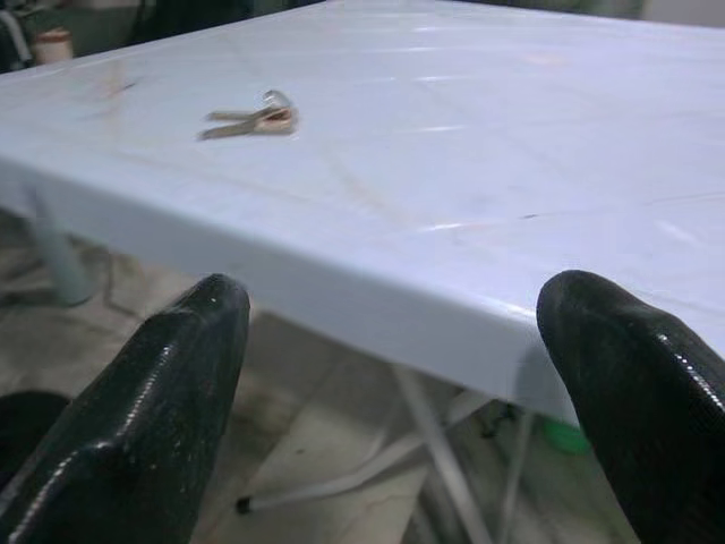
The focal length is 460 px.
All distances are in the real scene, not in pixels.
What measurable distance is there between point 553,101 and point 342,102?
15.7 cm

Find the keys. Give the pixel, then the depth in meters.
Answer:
[252, 118], 0.279 meters

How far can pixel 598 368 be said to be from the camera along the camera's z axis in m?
0.080

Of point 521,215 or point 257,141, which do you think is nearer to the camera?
point 521,215

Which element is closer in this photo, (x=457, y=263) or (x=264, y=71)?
(x=457, y=263)

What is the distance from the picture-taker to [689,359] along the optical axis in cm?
6.4

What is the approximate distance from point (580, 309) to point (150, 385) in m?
0.074

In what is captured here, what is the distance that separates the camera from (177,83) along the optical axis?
33.9 centimetres

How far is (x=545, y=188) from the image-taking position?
0.723ft

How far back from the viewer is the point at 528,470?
88.5 centimetres

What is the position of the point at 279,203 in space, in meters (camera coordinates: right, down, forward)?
(-0.037, -0.029, 0.201)

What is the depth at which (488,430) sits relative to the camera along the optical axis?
37.99 inches

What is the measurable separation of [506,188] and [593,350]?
0.150m

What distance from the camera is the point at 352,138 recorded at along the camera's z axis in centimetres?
26.2

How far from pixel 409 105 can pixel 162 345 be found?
0.927 ft

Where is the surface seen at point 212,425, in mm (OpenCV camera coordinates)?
(-25, 25, 75)

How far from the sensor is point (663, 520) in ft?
0.216

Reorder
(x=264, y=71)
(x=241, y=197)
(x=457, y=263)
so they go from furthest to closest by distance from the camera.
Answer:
1. (x=264, y=71)
2. (x=241, y=197)
3. (x=457, y=263)
